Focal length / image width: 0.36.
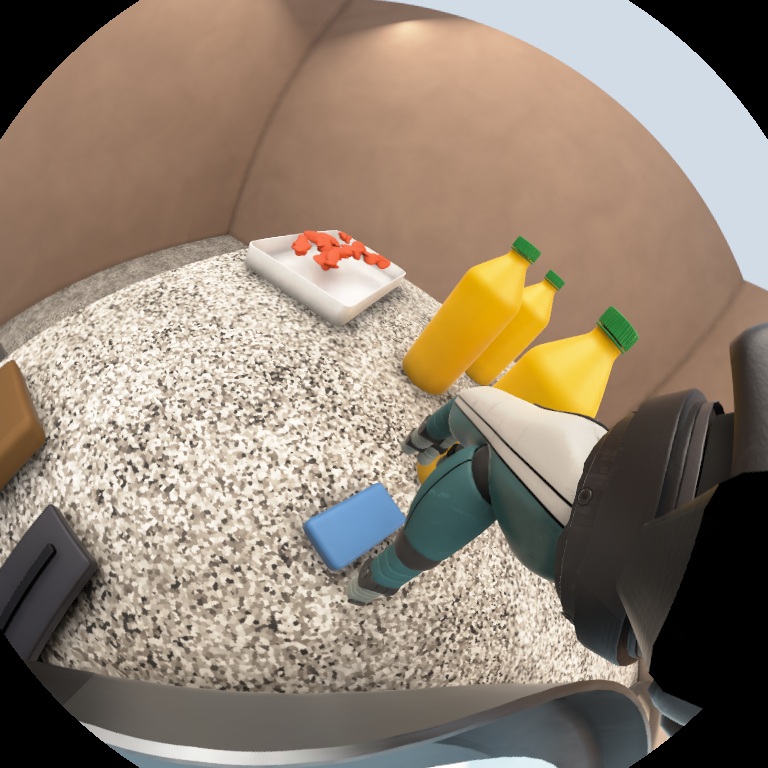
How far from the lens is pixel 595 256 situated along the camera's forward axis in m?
1.131

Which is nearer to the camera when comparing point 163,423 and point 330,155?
point 163,423

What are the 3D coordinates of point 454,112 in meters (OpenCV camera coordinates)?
(0.396, -1.525, 0.962)

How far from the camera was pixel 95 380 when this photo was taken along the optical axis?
168 millimetres

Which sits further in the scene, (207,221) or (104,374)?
(207,221)

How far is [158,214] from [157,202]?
0.297 feet

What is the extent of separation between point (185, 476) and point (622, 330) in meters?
0.377

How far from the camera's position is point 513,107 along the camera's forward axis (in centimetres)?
83.0

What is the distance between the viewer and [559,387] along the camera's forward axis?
183 millimetres

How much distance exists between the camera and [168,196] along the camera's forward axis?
1.056 m

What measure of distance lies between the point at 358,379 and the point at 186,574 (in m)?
0.305

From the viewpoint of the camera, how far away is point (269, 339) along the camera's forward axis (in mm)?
337

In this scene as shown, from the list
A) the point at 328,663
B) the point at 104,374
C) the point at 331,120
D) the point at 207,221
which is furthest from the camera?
the point at 207,221

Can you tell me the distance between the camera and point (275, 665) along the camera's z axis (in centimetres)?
11.3

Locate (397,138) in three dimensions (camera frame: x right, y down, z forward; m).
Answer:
(0.079, -1.437, 1.151)

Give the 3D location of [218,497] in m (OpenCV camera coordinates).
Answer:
(-0.138, 0.095, 0.186)

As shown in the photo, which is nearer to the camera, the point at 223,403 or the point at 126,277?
the point at 223,403

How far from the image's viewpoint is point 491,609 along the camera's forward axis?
0.724ft

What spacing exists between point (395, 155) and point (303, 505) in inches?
69.44

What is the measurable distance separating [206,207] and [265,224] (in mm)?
499

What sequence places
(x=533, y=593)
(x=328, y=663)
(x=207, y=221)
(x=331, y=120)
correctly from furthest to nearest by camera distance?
(x=207, y=221)
(x=331, y=120)
(x=533, y=593)
(x=328, y=663)

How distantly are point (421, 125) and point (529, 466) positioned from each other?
5.959 ft

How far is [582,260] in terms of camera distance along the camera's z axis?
117.8 centimetres
